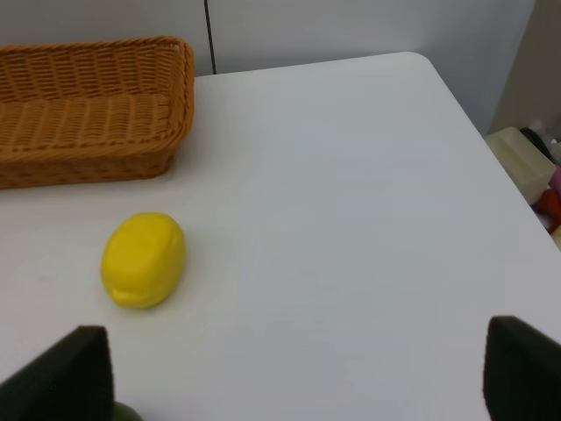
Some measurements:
Which way in the image, up or down, should the robot move the tan basket seen at (94, 111) to put it at the lemon?
(A) up
(B) down
Answer:
B
To reach where the lemon sits, must the tan basket seen at (94, 111) move closer to the camera or farther from the camera?
(A) closer
(B) farther
Answer:
A
Would the robot find the lemon too wide for its fingers, which open to 3 cm?
(A) No
(B) Yes
Answer:
B
